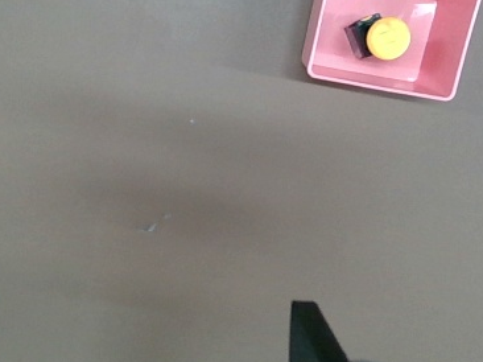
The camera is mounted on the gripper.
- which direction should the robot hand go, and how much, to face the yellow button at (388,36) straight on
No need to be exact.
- Right: 21 cm and up: 11 cm.
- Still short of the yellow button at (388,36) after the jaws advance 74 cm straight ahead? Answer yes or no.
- No.
